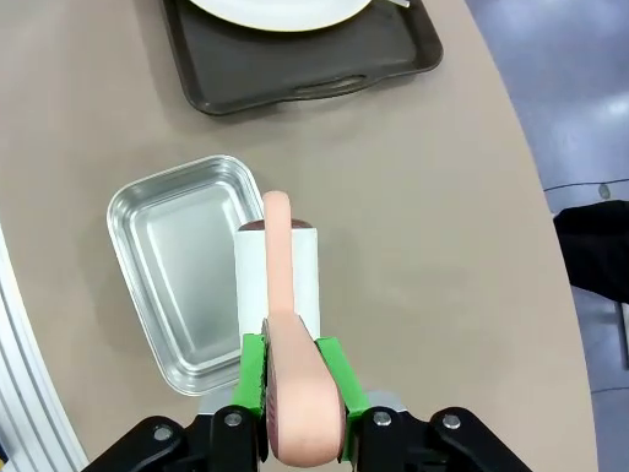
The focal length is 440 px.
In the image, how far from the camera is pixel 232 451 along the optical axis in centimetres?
9.2

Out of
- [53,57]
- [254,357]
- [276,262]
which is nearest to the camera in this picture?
[254,357]

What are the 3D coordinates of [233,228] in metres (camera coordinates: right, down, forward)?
(-0.076, -0.007, 0.413)

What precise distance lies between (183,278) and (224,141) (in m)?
0.138

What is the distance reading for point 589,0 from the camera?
5.565ft

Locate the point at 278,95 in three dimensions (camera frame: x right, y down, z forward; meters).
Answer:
(-0.035, -0.140, 0.425)

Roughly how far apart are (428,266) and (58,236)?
1.229ft

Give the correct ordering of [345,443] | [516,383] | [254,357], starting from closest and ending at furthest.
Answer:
[345,443] < [254,357] < [516,383]

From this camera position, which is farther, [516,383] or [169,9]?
[516,383]

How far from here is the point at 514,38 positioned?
4.964 feet

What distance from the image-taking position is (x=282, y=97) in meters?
0.412

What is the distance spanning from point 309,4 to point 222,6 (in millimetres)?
93

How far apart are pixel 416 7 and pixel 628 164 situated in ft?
5.705

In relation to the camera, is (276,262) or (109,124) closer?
(276,262)

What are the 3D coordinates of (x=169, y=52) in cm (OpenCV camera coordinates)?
(-14.7, -19.0, 41.5)

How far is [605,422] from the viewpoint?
4.951 ft

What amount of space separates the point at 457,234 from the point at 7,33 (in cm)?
55.1

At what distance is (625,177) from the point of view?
1.617 metres

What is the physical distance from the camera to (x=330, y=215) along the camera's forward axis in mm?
439

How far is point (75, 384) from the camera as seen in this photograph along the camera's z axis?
364 millimetres

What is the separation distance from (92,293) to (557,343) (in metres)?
0.536

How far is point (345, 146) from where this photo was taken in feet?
1.474

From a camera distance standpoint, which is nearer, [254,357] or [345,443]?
[345,443]
